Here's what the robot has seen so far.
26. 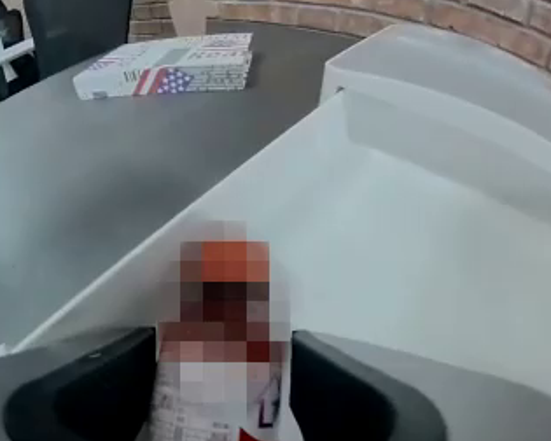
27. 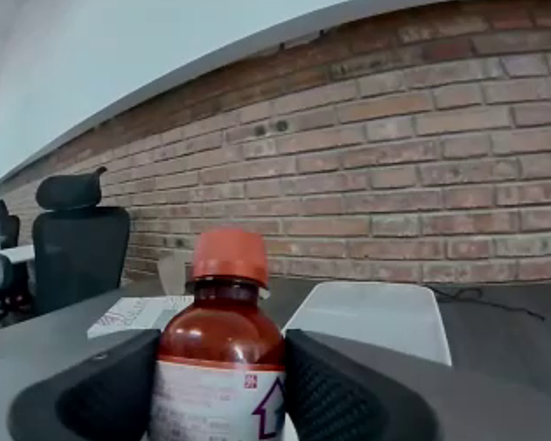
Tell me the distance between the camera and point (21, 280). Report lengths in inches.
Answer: 71.9
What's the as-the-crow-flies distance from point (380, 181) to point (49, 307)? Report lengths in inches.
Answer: 49.2
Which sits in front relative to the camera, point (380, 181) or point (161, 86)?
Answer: point (380, 181)
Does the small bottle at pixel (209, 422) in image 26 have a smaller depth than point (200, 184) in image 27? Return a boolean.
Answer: True
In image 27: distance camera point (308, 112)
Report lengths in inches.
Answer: 27.9
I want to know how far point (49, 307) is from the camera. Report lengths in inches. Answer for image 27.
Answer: 31.6
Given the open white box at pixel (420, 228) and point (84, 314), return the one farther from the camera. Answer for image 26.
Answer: open white box at pixel (420, 228)
